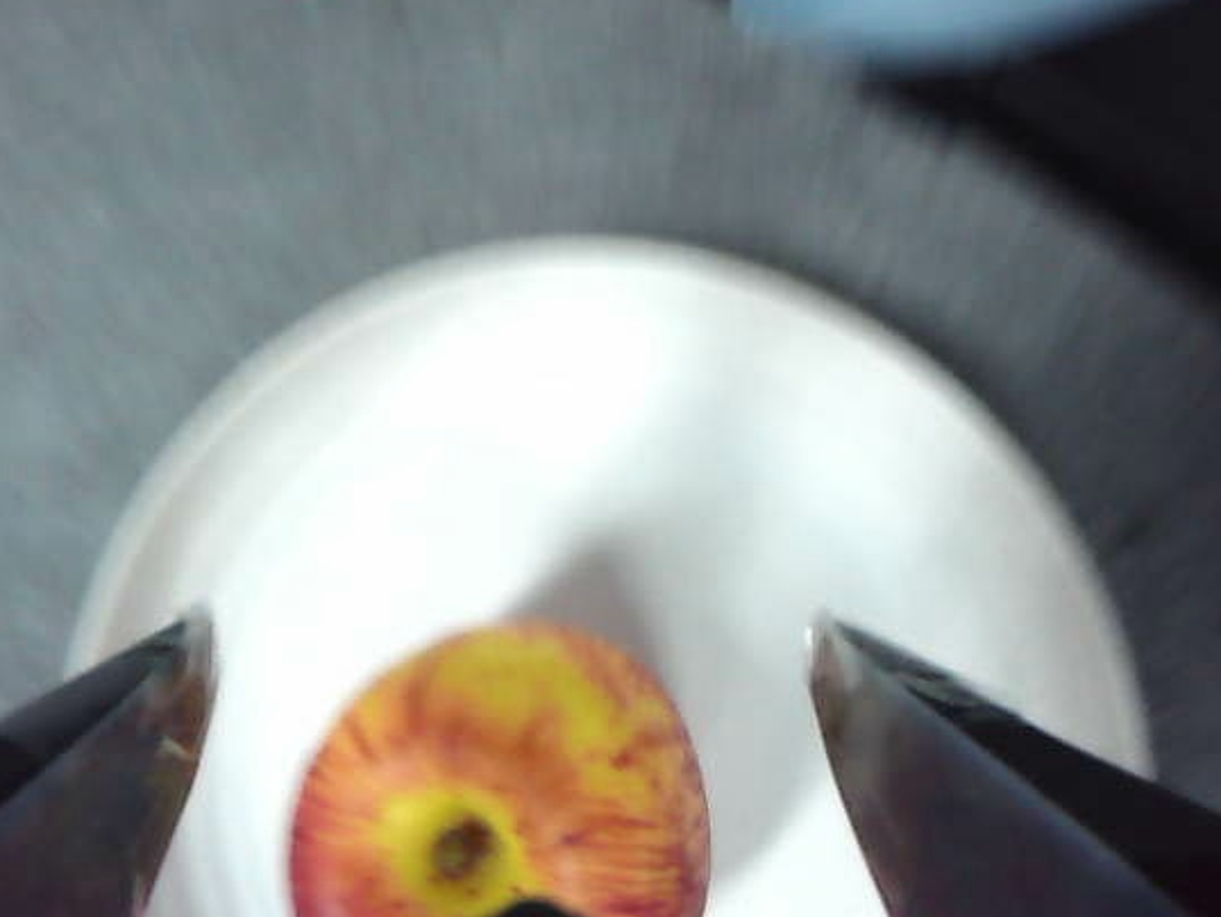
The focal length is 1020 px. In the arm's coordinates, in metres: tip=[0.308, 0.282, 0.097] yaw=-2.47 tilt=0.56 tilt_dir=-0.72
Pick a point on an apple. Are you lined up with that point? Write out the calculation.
Apple: at (516, 763)
Spot straight below the gripper: (532, 638)
Error right in the picture ~ -0.001 m
Error up in the picture ~ -0.017 m
Picture right, in the arm's axes = (cos(yaw), sin(yaw)) = (cos(-2.47), sin(-2.47)) = (-0.783, -0.622)
Picture up, in the arm's axes = (-sin(yaw), cos(yaw)) = (0.622, -0.783)
Move = error right * picture right + error up * picture up = -0.001 * (-0.783, -0.622) + (-0.017) * (0.622, -0.783) = (-0.010, 0.014) m
Goal = tip + move = (0.308, 0.282) + (-0.010, 0.014) = (0.298, 0.296) m
Length of the move = sqrt((-0.010)**2 + 0.014**2) = 0.017 m
Lined up (within 0.02 m)? 0.017 < 0.02, so yes
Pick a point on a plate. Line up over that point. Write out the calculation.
Plate: at (647, 443)
Spot straight below the gripper: (532, 638)
Error right in the picture ~ 0.020 m
Error up in the picture ~ 0.039 m
Picture right, in the arm's axes = (cos(yaw), sin(yaw)) = (cos(-2.47), sin(-2.47)) = (-0.783, -0.622)
Picture up, in the arm's axes = (-sin(yaw), cos(yaw)) = (0.622, -0.783)
Move = error right * picture right + error up * picture up = 0.020 * (-0.783, -0.622) + 0.039 * (0.622, -0.783) = (0.009, -0.043) m
Goal = tip + move = (0.308, 0.282) + (0.009, -0.043) = (0.317, 0.239) m
Length of the move = sqrt(0.009**2 + (-0.043)**2) = 0.044 m
Lined up before moving (within 0.02 m)? 0.044 >= 0.02, so no
